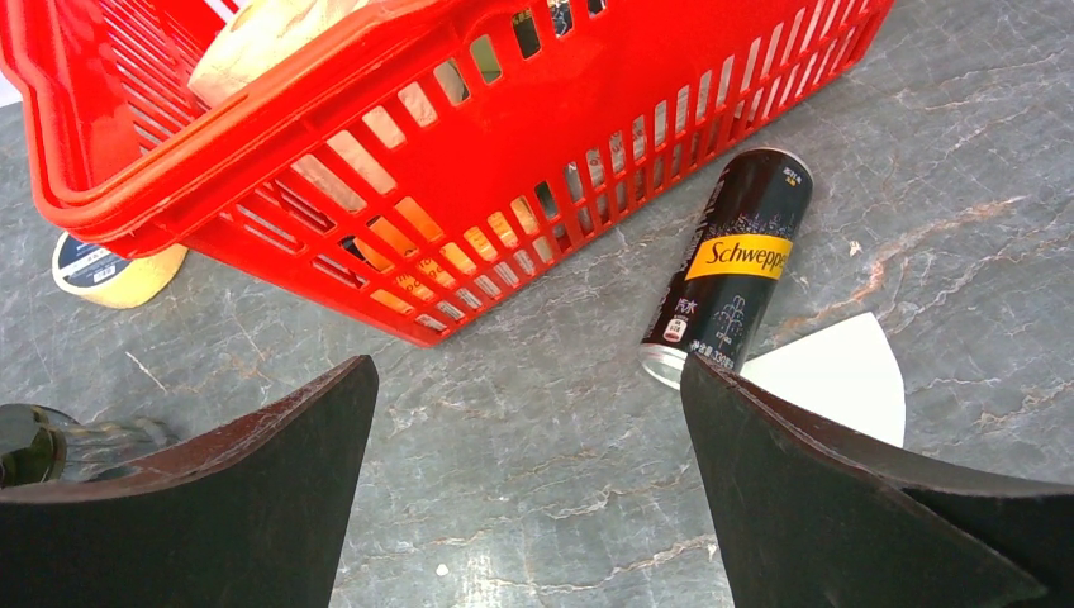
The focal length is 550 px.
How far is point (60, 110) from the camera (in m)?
0.19
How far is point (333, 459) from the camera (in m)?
0.12
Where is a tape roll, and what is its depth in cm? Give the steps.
Pixel: (113, 281)
Edges: (52, 267), (171, 279)
Span in the image = √((171 − 52)² + (279 − 267)²) = 120 px
Real span ≈ 9.7 cm
Distance = focal length × real span ÷ span in the image = 550 × 9.7 ÷ 120 = 44.5 cm
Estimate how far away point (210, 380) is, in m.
0.43
